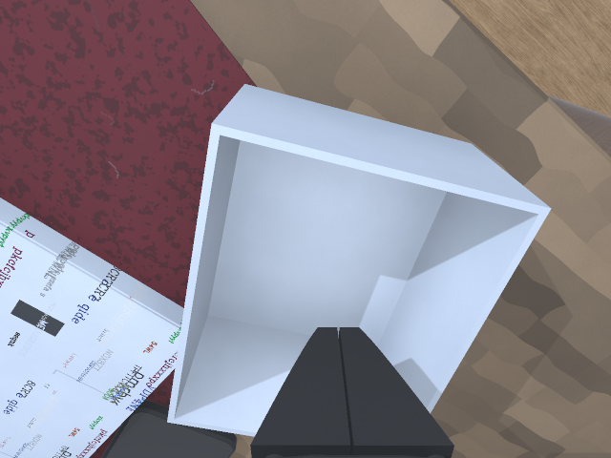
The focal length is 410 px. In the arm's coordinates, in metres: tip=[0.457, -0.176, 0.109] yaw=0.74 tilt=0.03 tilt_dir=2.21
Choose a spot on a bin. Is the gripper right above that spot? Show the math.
Bin: at (337, 251)
Where the gripper would land: (328, 249)
Error right in the image ≈ 0.004 m
Error up in the image ≈ -0.001 m
Image right, in the arm's axes = (cos(yaw), sin(yaw)) = (cos(0.74), sin(0.74)) = (0.738, 0.674)
Image up, in the arm's axes = (-sin(yaw), cos(yaw)) = (-0.674, 0.738)
Move = error right × image right + error up × image up = 0.004 × (0.738, 0.674) + (-0.001) × (-0.674, 0.738) = (0.004, 0.002) m
New position = tip + move = (0.457, -0.176) + (0.004, 0.002) = (0.461, -0.174) m
Length of the move = √(0.004² + 0.002²) = 0.004 m
Lined up (within 0.02 m)? 0.004 < 0.02, so yes
